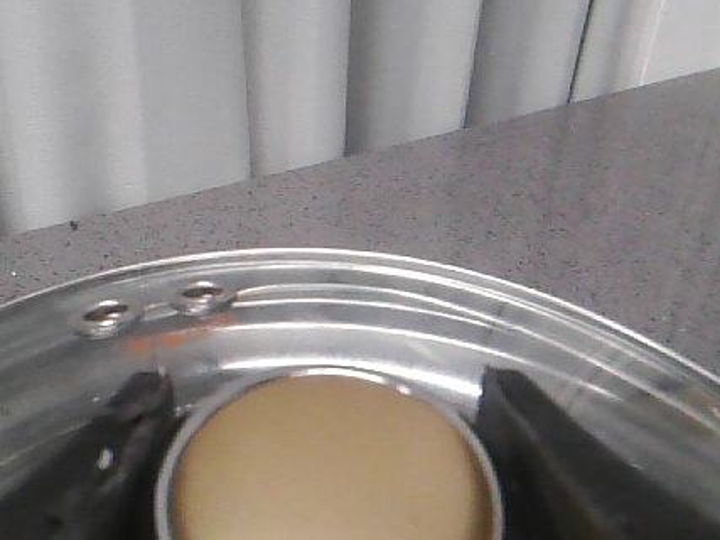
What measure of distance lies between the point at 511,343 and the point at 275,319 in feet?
0.20

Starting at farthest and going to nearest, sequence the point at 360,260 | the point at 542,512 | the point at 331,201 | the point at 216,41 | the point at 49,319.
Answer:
the point at 331,201
the point at 216,41
the point at 360,260
the point at 49,319
the point at 542,512

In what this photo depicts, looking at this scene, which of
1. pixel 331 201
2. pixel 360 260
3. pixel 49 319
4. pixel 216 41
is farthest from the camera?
pixel 331 201

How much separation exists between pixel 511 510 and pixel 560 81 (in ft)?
2.10

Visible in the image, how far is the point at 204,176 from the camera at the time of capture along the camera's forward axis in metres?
0.55

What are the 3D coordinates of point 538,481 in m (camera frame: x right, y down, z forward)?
(0.019, 0.023, 0.092)

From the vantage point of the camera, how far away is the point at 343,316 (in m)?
0.22

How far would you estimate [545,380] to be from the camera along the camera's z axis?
0.21 m

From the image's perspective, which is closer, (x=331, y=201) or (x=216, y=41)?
(x=216, y=41)

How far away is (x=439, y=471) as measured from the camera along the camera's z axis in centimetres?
9.7

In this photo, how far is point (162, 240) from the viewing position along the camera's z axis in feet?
1.59

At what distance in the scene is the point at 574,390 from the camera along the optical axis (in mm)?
210

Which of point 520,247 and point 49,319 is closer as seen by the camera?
point 49,319

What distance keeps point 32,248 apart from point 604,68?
1.605 feet

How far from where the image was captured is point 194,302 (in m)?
0.21

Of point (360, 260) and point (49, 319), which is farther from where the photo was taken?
point (360, 260)

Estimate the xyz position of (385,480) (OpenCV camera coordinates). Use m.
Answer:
(0.003, 0.024, 0.096)

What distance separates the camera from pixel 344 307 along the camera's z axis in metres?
0.22

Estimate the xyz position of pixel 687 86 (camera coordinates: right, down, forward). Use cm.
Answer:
(28.4, -16.0, 73.5)

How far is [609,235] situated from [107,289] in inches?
15.81

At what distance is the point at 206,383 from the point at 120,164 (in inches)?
13.38

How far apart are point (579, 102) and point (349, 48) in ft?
0.73

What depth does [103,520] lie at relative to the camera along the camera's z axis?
8.3 cm
